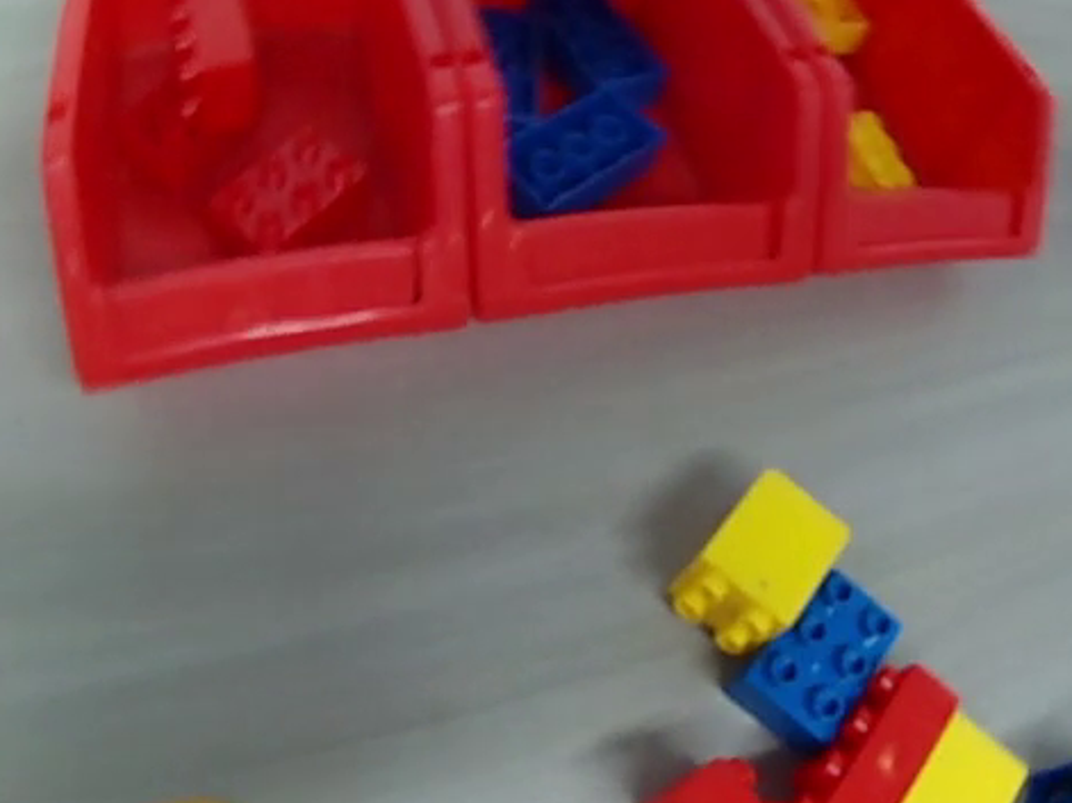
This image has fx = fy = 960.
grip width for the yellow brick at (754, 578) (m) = 0.03
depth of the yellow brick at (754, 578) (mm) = 261
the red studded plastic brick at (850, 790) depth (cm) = 24
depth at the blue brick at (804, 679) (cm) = 26
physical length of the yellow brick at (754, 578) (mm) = 49
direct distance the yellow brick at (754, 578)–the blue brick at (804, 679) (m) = 0.03
